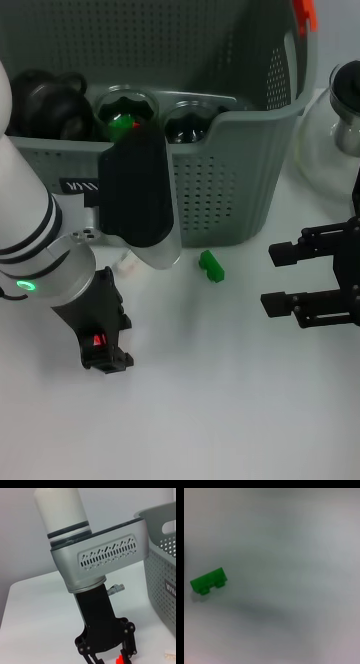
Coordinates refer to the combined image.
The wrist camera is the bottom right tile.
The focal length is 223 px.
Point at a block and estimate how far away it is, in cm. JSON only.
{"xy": [209, 581], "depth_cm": 20.0}
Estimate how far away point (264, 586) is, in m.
0.212
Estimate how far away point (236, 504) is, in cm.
23.8
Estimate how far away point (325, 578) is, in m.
0.211
